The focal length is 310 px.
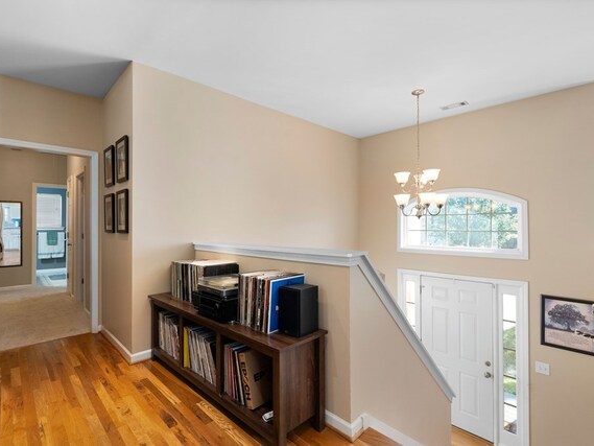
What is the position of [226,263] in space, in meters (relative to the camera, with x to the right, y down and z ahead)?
(-0.58, 0.33, 2.51)

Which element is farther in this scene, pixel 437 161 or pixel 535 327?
pixel 437 161

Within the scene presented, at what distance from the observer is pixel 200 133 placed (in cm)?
328

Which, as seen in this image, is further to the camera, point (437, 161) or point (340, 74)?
point (437, 161)

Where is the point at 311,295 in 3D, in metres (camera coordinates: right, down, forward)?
(0.09, 0.42, 1.80)

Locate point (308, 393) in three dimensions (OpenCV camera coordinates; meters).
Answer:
(0.07, 0.98, 1.77)

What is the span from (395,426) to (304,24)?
2960 millimetres

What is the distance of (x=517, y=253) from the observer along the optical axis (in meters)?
3.87

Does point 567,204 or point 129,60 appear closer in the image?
point 129,60

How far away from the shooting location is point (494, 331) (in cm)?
400

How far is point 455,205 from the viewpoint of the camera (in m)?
4.55

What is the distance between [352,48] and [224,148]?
5.53 ft

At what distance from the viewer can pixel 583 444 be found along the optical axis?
3263 millimetres

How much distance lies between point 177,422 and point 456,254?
3.94 metres

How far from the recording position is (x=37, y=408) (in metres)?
1.97

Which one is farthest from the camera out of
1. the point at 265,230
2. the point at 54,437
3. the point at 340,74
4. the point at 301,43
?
the point at 265,230

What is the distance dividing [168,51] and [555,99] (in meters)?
4.22

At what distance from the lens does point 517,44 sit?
263cm

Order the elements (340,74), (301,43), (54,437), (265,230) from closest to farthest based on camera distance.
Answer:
(54,437) → (301,43) → (340,74) → (265,230)

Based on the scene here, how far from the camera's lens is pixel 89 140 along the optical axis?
3.51 metres

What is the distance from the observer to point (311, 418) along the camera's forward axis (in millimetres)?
1839

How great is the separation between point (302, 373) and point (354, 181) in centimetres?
420

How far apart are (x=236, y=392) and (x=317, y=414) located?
51 cm
